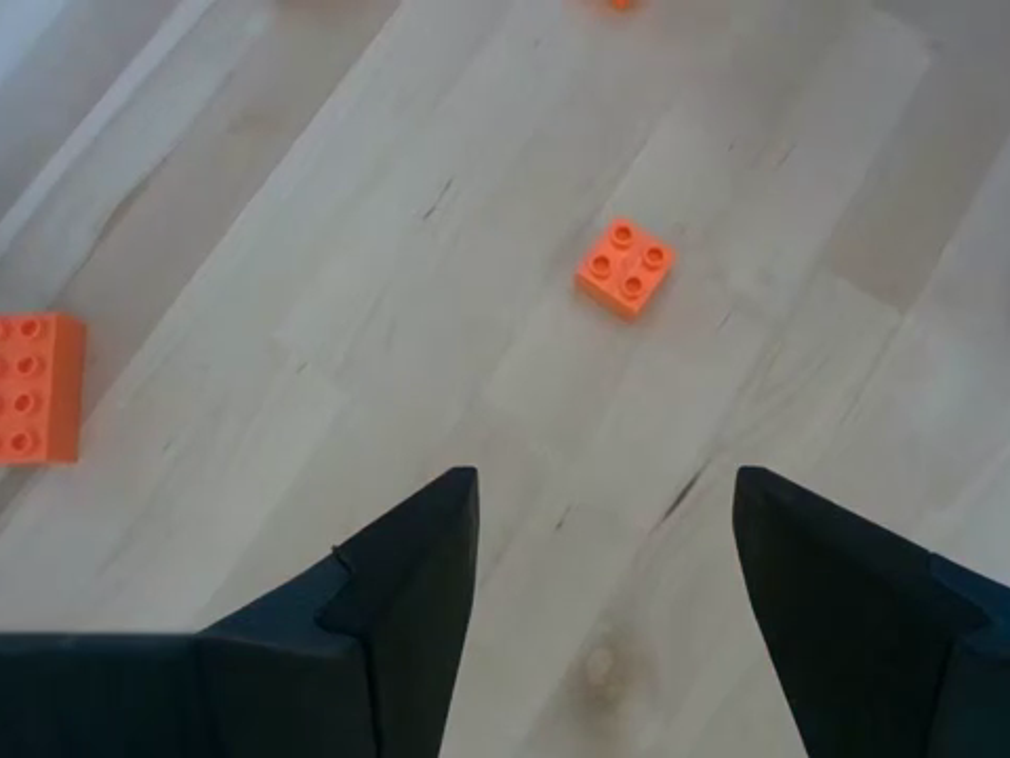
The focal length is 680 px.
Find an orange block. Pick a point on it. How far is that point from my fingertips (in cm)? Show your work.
Where the fingertips would meet: at (597, 505), depth ~ 11.0 cm
Orange block: at (30, 365), depth ~ 28.5 cm
Ahead = object depth - fingertip depth = 28.5 - 11.0 = 17.5 cm
Right of the fingertips ~ -22.3 cm
Down from the fingertips ~ -2.8 cm
Straight-line distance = sqrt(ahead**2 + right**2 + down**2) = sqrt(17.5**2 + (-22.3)**2 + (-2.8)**2) = 28.5 cm
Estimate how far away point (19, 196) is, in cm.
31.7
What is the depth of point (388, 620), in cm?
6.4
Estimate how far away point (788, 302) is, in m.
0.304
